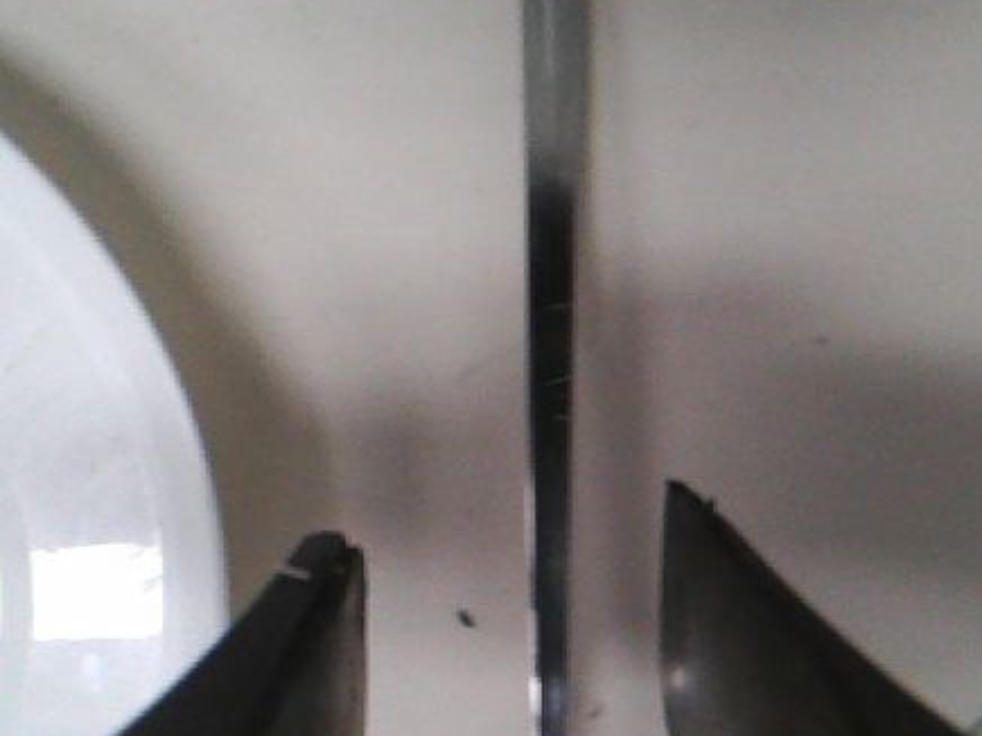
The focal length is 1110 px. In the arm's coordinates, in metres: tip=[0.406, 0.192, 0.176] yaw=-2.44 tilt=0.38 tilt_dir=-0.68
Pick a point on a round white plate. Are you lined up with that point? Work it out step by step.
Round white plate: at (1, 533)
Going straight down, the gripper lands at: (550, 518)
Gap right in the picture ≈ -0.082 m
Gap up in the picture ≈ 0.001 m
Picture right, in the arm's axes = (cos(yaw), sin(yaw)) = (cos(-2.44), sin(-2.44)) = (-0.764, -0.645)
Picture up, in the arm's axes = (-sin(yaw), cos(yaw)) = (0.645, -0.764)
Move = gap right · picture right + gap up · picture up = -0.082 · (-0.764, -0.645) + 0.001 · (0.645, -0.764) = (0.063, 0.052) m
New position = tip + move = (0.406, 0.192) + (0.063, 0.052) = (0.469, 0.244) m
Length of the move = √(0.063² + 0.052²) = 0.082 m
Lined up (within 0.02 m)? 0.082 ≥ 0.02, so no
